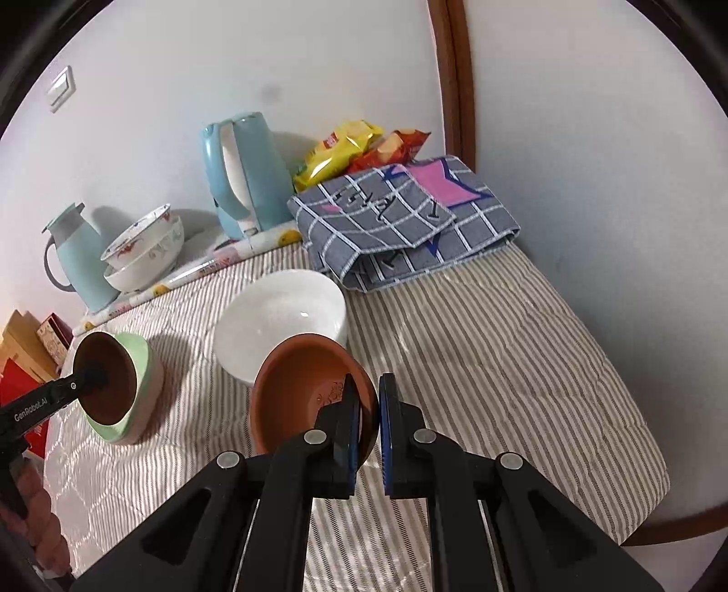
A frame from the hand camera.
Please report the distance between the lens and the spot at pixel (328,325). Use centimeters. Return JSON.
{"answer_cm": 24.9}
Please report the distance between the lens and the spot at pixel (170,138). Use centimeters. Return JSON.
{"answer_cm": 36.5}
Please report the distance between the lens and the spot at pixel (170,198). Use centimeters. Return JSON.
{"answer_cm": 44.7}
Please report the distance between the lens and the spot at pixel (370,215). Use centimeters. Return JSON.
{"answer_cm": 34.6}
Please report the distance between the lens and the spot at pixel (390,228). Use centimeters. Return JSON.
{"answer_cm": 33.5}
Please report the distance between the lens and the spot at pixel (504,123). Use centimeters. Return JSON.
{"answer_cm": 37.9}
